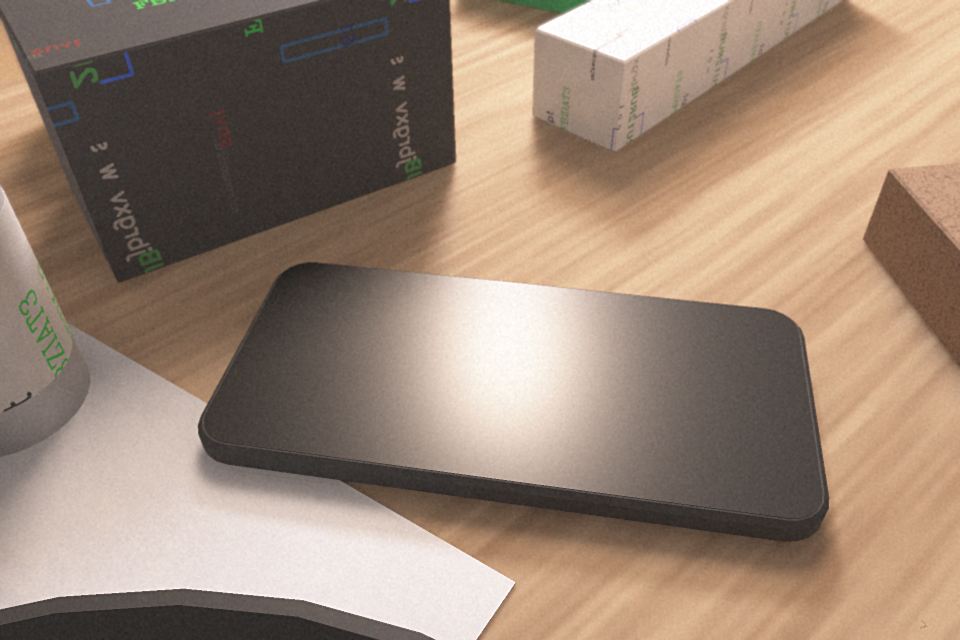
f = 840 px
> How much does the phone measure along its longest side? Tell me briefly.
I'd say 15.8 centimeters.
> How far back from the lens is the phone? Tell me briefly.
22.2 centimeters from the camera.
